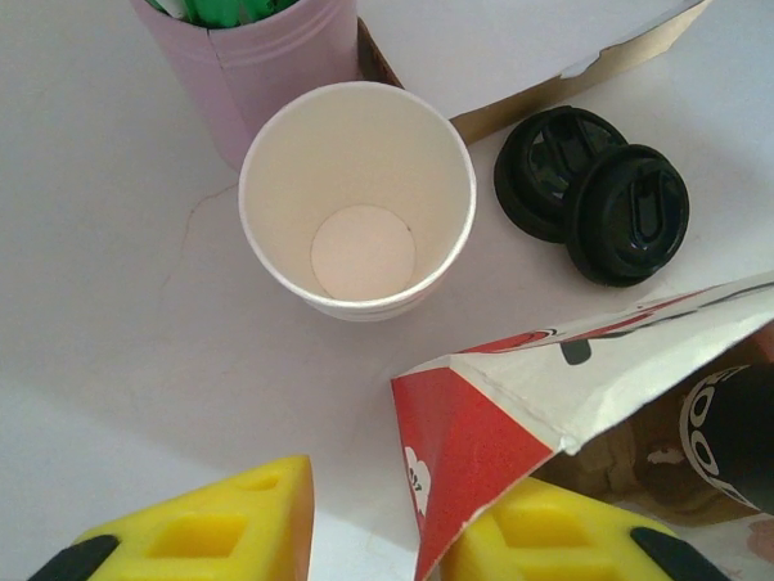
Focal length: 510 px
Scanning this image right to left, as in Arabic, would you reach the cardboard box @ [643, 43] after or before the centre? before
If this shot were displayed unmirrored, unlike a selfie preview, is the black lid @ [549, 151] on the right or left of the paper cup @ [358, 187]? right
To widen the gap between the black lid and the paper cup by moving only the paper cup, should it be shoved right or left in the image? left
